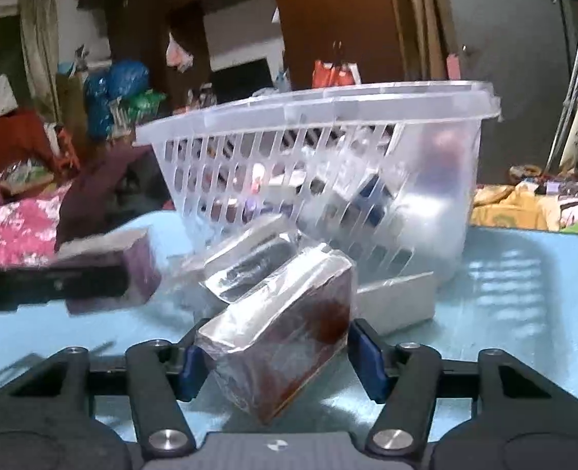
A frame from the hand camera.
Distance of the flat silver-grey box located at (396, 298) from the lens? 0.19 m
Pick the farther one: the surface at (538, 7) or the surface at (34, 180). The surface at (34, 180)
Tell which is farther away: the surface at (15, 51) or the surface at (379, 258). The surface at (15, 51)
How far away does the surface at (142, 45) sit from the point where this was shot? 2.99 m
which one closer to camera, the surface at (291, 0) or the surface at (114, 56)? The surface at (291, 0)
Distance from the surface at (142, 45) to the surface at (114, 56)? 0.46 m
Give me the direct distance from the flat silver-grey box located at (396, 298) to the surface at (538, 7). 2.62 m
